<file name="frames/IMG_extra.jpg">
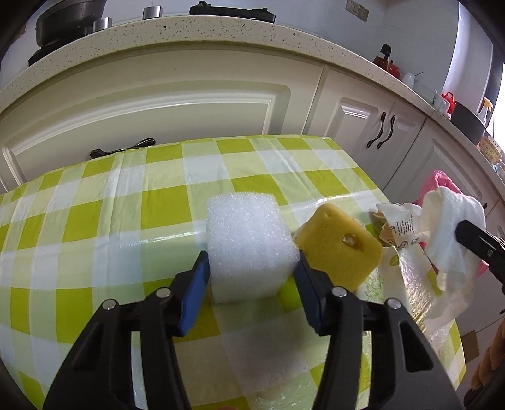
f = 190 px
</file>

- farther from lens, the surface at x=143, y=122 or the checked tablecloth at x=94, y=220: the surface at x=143, y=122
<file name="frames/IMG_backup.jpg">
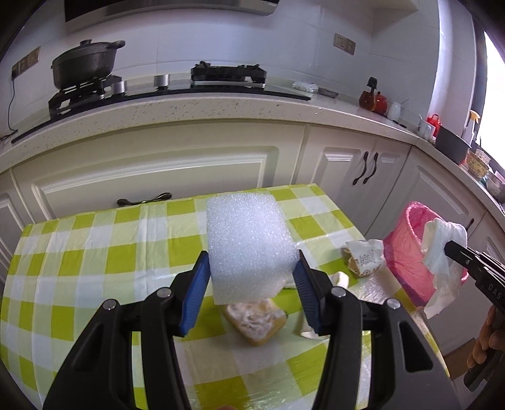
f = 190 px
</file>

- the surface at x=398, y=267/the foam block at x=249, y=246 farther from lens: the surface at x=398, y=267
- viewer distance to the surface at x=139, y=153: 31.3 centimeters
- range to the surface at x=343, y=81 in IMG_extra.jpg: 30.8 centimeters
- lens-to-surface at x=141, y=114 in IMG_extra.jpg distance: 24.9 centimeters
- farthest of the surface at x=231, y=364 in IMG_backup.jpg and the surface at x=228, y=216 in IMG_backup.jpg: the surface at x=231, y=364 in IMG_backup.jpg
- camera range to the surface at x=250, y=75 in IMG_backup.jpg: 46.4 centimeters
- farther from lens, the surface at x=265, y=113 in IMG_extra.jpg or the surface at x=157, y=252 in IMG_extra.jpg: the surface at x=265, y=113 in IMG_extra.jpg
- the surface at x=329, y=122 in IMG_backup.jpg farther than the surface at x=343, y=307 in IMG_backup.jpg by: 31.3 centimeters
